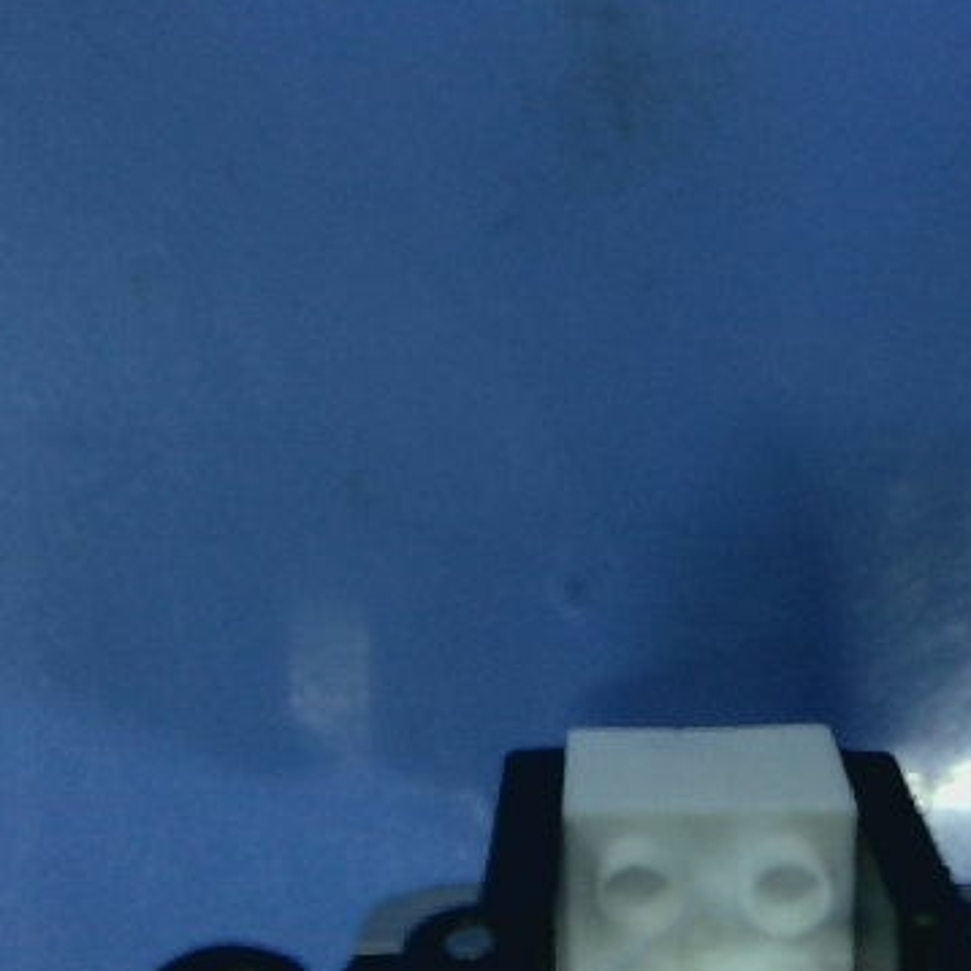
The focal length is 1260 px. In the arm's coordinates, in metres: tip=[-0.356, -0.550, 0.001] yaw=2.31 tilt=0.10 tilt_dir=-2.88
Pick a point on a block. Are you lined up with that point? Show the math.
Block: pixel (706, 874)
Spot straight below the gripper: (712, 817)
Offset right in the image ≈ -0.004 m
Offset up in the image ≈ 0.003 m
Image right, in the arm's axes = (cos(yaw), sin(yaw)) = (cos(2.31), sin(2.31)) = (-0.674, 0.739)
Image up, in the arm's axes = (-sin(yaw), cos(yaw)) = (-0.739, -0.674)
Move = offset right × image right + offset up × image up = -0.004 × (-0.674, 0.739) + 0.003 × (-0.739, -0.674) = (0.000, -0.005) m
Target = tip + move = (-0.356, -0.550) + (0.000, -0.005) = (-0.356, -0.555) m
Length of the move = √(0.000² + (-0.005)²) = 0.005 m
Lined up (within 0.02 m)? 0.005 < 0.02, so yes
